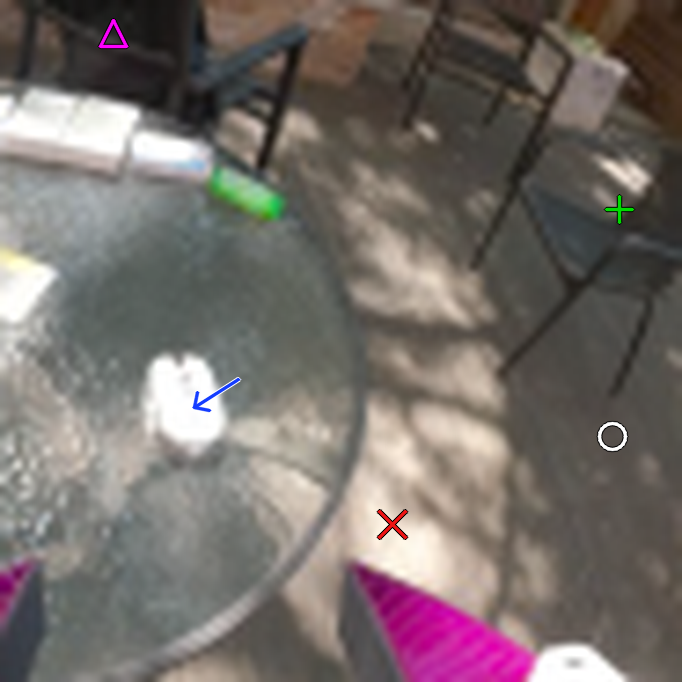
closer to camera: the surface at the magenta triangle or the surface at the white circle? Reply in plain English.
The surface at the magenta triangle is closer.
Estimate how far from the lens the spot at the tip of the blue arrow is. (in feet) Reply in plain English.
Its depth is about 1.7 ft.
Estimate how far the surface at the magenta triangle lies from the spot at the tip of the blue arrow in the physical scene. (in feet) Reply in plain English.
Roughly 3.2 ft in a straight line.
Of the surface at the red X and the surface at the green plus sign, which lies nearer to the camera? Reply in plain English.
The surface at the red X is nearer.
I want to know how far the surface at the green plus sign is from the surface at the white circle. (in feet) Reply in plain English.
Around 5.6 ft.
